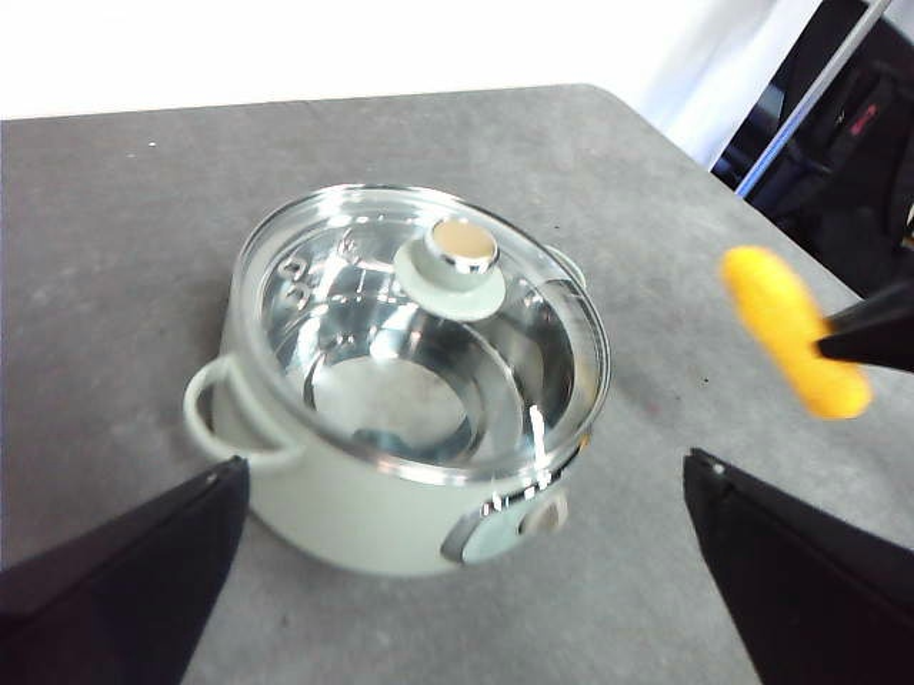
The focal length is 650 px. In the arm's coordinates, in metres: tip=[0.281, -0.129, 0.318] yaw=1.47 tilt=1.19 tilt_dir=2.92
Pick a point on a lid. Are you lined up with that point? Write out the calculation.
Lid: pixel (414, 327)
Where the gripper would land if lowered vertically: below the image
Error right in the image ~ 0.026 m
Error up in the image ~ 0.307 m
Image right, in the arm's axes = (cos(yaw), sin(yaw)) = (cos(1.47), sin(1.47)) = (0.101, 0.995)
Image up, in the arm's axes = (-sin(yaw), cos(yaw)) = (-0.995, 0.101)
Move = error right * image right + error up * image up = 0.026 * (0.101, 0.995) + 0.307 * (-0.995, 0.101) = (-0.303, 0.057) m
Target = tip + move = (0.281, -0.129) + (-0.303, 0.057) = (-0.022, -0.072) m
Length of the move = sqrt((-0.303)**2 + 0.057**2) = 0.308 m
Lined up (within 0.02 m)? 0.308 >= 0.02, so no
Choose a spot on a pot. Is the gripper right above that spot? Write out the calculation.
Pot: pixel (407, 378)
Where the gripper would land if lowered vertically: below the image
Error right in the image ~ 0.030 m
Error up in the image ~ 0.288 m
Image right, in the arm's axes = (cos(yaw), sin(yaw)) = (cos(1.47), sin(1.47)) = (0.101, 0.995)
Image up, in the arm's axes = (-sin(yaw), cos(yaw)) = (-0.995, 0.101)
Move = error right * image right + error up * image up = 0.030 * (0.101, 0.995) + 0.288 * (-0.995, 0.101) = (-0.284, 0.059) m
Target = tip + move = (0.281, -0.129) + (-0.284, 0.059) = (-0.003, -0.070) m
Length of the move = sqrt((-0.284)**2 + 0.059**2) = 0.290 m
Lined up (within 0.02 m)? 0.290 >= 0.02, so no
